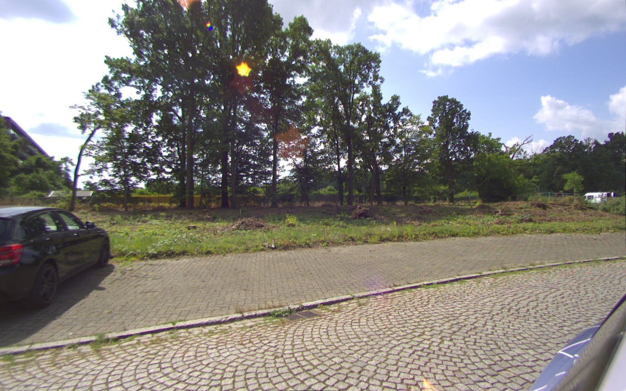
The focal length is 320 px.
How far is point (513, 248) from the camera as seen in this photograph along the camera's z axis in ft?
32.7

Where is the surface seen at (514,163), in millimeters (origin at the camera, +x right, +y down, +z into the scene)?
(39404, -5266, 62171)

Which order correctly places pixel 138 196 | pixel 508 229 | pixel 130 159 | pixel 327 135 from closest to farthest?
pixel 508 229
pixel 138 196
pixel 130 159
pixel 327 135

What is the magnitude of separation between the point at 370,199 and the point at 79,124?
42.1 m

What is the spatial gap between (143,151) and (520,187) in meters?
64.5

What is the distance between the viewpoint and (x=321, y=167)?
4807 cm

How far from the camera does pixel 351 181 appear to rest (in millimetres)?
49585

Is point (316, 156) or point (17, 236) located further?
point (316, 156)

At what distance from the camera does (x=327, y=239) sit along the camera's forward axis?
36.4 feet

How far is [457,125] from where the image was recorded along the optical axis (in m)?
62.5

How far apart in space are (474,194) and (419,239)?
72.8m

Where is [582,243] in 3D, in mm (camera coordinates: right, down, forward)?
(9103, 1674, 10781)

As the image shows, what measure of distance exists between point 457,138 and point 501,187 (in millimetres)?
12764

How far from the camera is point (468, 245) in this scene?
35.6 ft

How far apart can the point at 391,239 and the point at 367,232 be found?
0.88 meters

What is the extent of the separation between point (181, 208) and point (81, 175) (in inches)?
407

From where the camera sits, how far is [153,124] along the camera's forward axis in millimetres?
40875

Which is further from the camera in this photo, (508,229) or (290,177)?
(290,177)

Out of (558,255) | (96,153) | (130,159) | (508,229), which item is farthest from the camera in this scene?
(130,159)

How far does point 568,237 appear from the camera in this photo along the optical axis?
12234 mm

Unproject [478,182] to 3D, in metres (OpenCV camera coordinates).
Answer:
(35.03, -1.89, 66.86)

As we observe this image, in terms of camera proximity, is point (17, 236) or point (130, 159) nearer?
point (17, 236)

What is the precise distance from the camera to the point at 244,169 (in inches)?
1531
